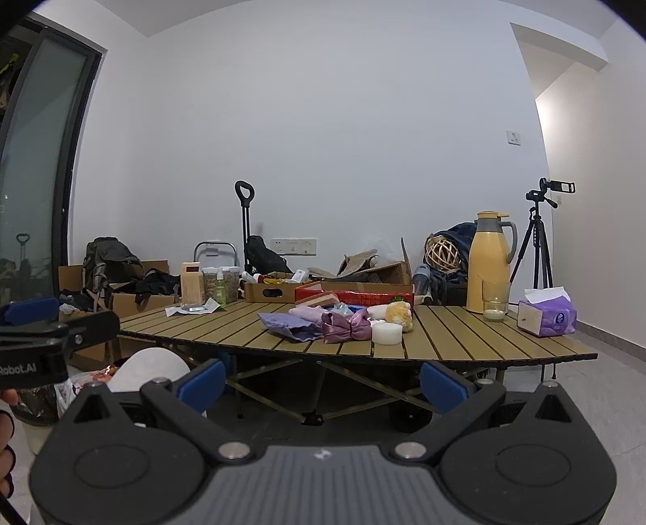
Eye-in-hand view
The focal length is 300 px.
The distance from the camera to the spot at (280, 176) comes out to 1.6 metres.
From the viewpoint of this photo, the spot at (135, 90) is 1.6 metres away.
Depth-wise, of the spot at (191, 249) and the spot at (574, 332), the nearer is the spot at (574, 332).
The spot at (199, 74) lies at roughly 1.5 metres from the camera.
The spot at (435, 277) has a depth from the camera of 1.1 metres.
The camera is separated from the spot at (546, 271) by 1.1 metres.
